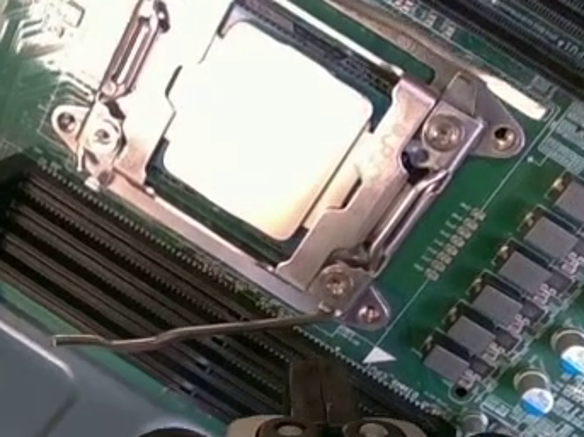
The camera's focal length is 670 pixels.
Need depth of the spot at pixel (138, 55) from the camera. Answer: 16.0 centimeters
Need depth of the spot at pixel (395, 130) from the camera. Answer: 15.1 centimeters
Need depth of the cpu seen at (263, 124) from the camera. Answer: 15.7 centimeters
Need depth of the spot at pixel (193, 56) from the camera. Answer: 15.6 centimeters
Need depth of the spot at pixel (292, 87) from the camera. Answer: 15.3 centimeters
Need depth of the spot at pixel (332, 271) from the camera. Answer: 16.8 centimeters
